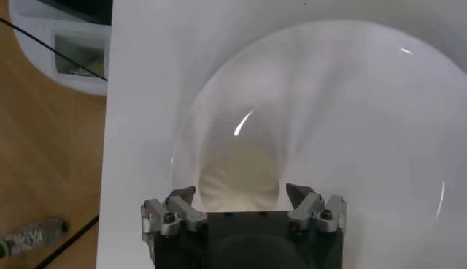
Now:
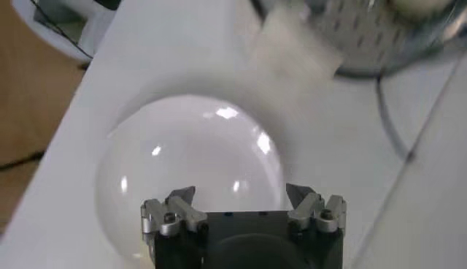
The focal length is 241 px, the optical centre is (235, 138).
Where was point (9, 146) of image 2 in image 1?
[86, 205]
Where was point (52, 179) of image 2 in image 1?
[122, 237]
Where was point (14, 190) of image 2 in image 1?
hidden
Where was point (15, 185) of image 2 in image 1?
hidden
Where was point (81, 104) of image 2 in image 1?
[119, 119]
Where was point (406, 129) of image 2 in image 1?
out of view
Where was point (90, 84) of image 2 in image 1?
[121, 85]
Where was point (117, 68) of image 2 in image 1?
[146, 46]
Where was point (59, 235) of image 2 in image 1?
out of view
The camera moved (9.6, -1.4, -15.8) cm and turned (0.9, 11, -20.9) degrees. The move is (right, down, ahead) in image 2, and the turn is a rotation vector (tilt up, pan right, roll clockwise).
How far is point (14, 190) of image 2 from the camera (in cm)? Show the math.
Same point in image 1: hidden, so can't triangulate
Depth by eye ≈ 104.5 cm
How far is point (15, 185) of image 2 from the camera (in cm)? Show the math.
Same point in image 1: hidden, so can't triangulate
Depth by eye ≈ 104.4 cm
